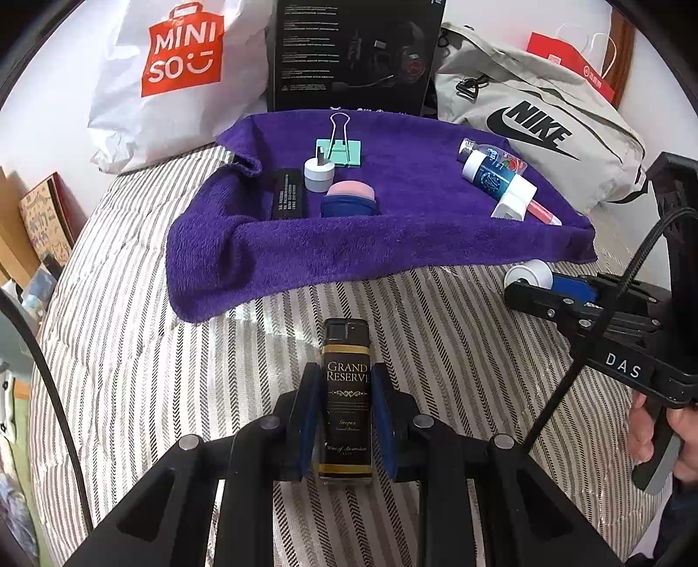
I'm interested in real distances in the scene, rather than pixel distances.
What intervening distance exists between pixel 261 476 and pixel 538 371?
6.40 inches

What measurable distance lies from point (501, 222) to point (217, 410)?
197 mm

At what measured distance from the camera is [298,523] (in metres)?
0.09

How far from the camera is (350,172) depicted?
8.52 inches

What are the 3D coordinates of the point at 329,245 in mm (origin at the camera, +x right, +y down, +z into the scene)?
(-8, -30, 137)

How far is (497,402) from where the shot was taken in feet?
0.40

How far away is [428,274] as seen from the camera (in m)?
0.17

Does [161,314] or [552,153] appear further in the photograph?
[552,153]

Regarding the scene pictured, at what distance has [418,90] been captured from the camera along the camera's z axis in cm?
27.4

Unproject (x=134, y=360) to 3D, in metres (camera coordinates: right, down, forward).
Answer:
(-0.121, 0.033, 0.117)

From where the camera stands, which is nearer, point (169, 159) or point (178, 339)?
point (178, 339)

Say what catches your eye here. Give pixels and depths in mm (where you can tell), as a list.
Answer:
- small white USB adapter (319,175): 180 mm
- purple towel (393,244): 143 mm
- grey Nike bag (537,127): 229 mm
- black headset box (354,52)
- black stick (288,194): 175 mm
- white Miniso bag (175,74)

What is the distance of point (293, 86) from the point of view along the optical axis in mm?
248

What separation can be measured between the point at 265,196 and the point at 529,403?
8.94 inches

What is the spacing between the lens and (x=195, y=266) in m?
0.11

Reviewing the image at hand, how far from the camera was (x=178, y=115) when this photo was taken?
0.19 meters

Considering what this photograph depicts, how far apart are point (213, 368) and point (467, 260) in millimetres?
169

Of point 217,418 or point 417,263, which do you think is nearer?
point 217,418
